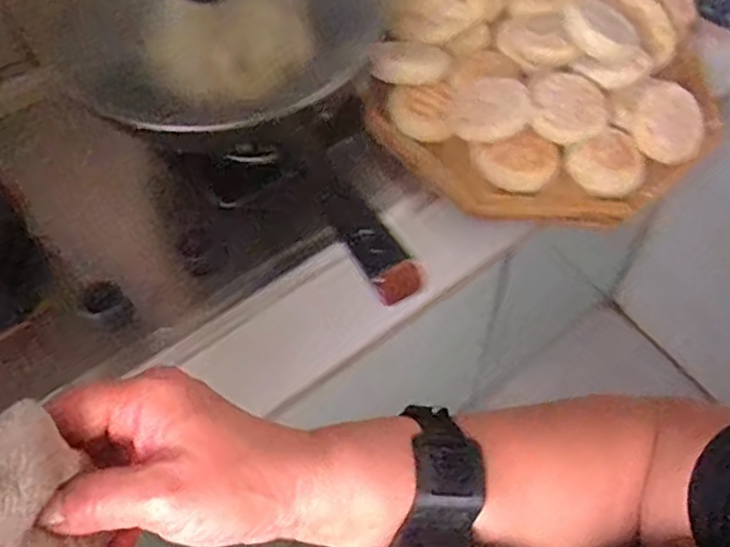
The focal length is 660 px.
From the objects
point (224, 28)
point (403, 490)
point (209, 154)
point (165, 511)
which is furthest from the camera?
point (209, 154)

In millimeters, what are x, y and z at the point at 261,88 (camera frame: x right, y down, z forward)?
(-102, -182, 653)

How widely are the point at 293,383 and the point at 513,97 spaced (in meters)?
0.485

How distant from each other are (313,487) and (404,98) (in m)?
0.503

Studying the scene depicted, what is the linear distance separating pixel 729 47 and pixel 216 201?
2.502ft

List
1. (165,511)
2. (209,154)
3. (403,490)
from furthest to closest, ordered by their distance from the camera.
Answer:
(209,154), (403,490), (165,511)

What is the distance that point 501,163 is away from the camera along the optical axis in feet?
2.207

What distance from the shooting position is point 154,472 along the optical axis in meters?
0.268

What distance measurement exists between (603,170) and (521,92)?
0.118m

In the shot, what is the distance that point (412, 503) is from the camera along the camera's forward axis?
298 millimetres

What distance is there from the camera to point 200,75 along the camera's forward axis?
644 mm

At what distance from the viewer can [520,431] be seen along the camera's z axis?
35.1 cm

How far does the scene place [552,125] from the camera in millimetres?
672

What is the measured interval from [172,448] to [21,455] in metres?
0.052

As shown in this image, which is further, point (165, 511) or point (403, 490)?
point (403, 490)

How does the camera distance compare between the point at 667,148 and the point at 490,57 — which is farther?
the point at 490,57

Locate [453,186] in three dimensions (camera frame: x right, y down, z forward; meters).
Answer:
(0.093, -0.091, 0.686)

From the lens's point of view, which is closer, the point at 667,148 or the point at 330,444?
the point at 330,444

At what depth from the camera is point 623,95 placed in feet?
2.258

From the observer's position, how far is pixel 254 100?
64.7 centimetres

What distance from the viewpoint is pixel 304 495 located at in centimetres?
28.5

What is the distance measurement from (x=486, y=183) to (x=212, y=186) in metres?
0.301

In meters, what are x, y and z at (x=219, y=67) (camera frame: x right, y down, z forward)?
(-0.140, -0.199, 0.644)
